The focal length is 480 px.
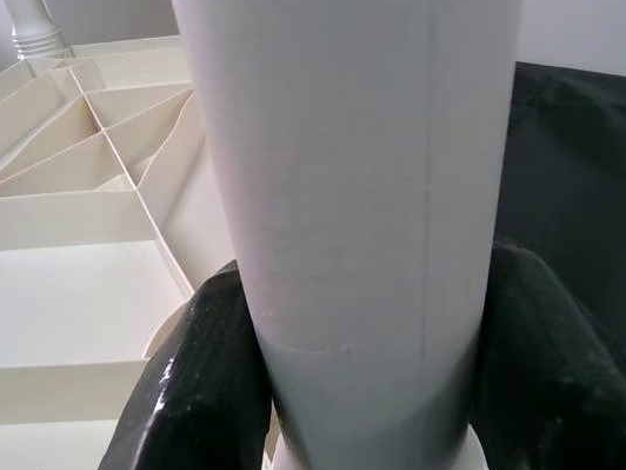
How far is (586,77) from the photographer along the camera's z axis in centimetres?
35.3

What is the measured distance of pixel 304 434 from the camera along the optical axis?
0.239 feet

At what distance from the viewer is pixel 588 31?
0.331 metres

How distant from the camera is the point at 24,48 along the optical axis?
1.582 ft

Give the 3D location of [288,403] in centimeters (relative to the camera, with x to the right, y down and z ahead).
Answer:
(-0.3, 2.4, 7.1)

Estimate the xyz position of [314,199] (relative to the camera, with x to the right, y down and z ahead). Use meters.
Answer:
(0.000, -0.004, 0.053)

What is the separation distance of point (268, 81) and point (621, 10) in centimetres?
36.7

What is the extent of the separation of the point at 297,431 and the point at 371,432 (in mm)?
12

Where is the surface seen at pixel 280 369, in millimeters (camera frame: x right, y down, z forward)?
(-4, 18, 67)

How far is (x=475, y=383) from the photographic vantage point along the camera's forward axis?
7.2cm

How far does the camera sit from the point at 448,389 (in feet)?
0.218

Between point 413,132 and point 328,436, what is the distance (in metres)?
0.045

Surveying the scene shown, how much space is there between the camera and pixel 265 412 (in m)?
0.074

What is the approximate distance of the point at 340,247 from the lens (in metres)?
0.054

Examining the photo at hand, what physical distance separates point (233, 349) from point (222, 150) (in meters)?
0.025

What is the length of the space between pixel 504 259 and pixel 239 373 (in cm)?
4.0

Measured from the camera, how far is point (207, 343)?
0.202ft

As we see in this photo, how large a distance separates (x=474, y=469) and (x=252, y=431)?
4.0cm

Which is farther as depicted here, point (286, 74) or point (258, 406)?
point (258, 406)
